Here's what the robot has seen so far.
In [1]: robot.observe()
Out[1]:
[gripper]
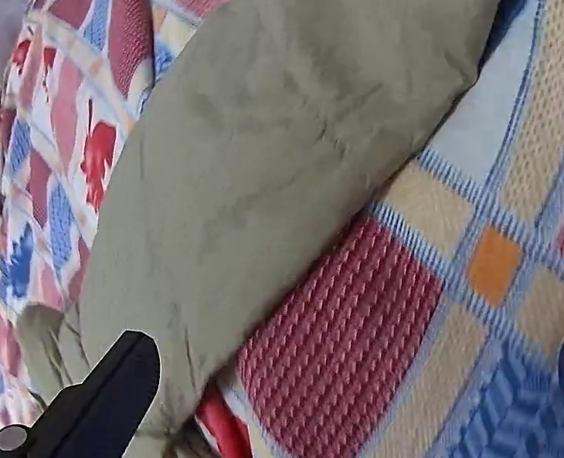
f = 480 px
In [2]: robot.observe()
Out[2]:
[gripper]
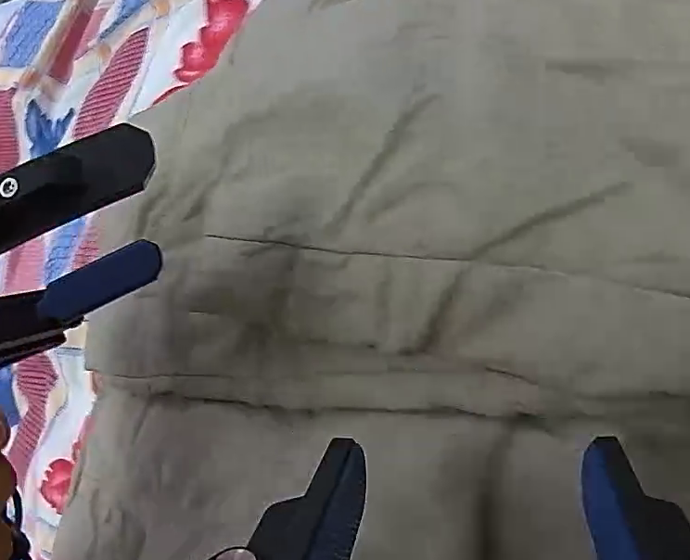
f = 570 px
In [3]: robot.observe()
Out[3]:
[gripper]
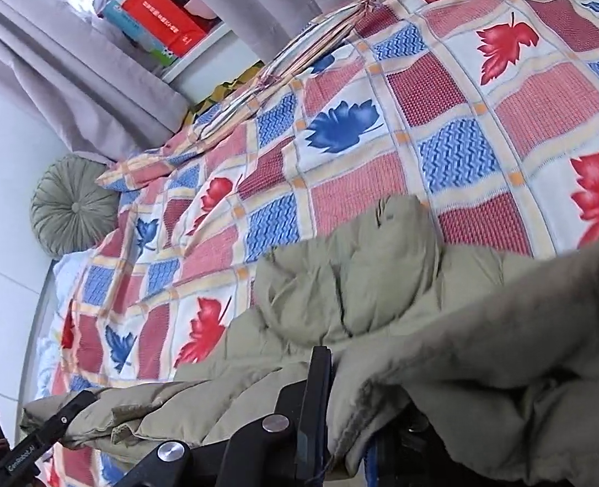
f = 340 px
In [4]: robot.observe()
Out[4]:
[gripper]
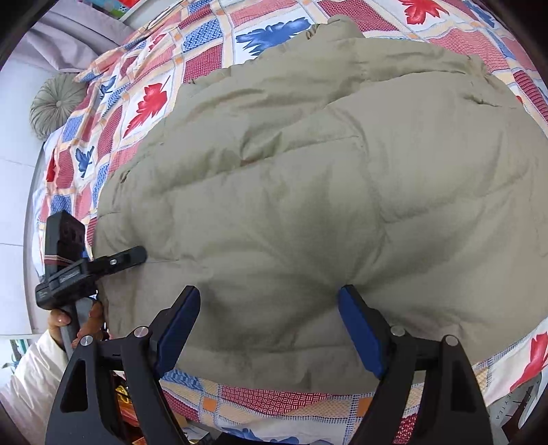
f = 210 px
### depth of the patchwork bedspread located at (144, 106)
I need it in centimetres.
34.4

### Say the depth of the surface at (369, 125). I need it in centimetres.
10.7

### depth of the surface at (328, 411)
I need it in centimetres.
12.8

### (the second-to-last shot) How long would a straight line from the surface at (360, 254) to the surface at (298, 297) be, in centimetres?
8.8

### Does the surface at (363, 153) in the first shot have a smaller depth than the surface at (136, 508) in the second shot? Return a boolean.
True

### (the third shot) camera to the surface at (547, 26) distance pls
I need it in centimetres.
32.8

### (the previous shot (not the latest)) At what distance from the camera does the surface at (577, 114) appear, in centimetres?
26.7

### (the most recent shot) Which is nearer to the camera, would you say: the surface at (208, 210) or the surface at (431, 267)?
surface at (431, 267)

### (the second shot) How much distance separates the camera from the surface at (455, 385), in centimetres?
16.1

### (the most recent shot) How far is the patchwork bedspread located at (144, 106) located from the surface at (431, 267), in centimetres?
53.8

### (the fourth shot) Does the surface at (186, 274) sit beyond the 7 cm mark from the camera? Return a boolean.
True

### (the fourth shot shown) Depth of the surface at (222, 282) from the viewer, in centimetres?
13.0

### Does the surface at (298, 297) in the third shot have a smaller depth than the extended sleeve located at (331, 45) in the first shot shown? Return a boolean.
False

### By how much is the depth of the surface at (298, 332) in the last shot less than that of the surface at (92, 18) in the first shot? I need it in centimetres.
38.7

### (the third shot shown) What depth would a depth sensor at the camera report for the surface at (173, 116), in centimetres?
111.4

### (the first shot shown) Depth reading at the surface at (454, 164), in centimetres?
13.9

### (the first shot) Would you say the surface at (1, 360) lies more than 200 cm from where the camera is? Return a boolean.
False

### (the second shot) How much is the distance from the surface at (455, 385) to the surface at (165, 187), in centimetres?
20.2

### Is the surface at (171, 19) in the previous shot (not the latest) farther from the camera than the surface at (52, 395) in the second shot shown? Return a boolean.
True

